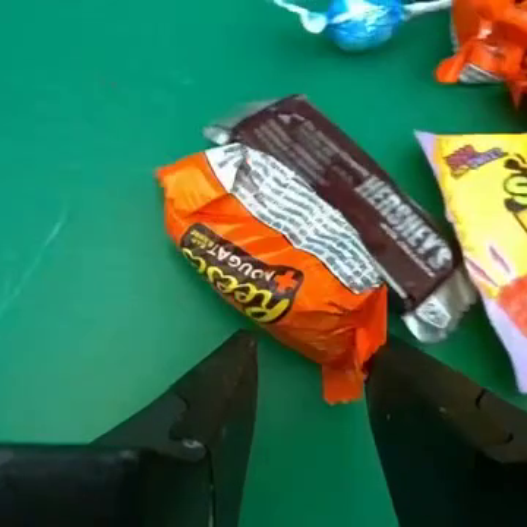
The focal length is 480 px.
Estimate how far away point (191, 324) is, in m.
0.12
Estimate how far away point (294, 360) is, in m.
0.12
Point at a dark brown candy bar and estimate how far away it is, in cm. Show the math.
Location: (283, 126)
Edges: (250, 109), (462, 311)
Apparent size = √((462 − 250)² + (311 − 109)²) = 293 px
Actual size ≈ 8.0 cm
Depth = focal length × actual size ÷ apparent size = 480 × 8.0 ÷ 293 = 13.1 cm
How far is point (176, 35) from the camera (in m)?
0.15
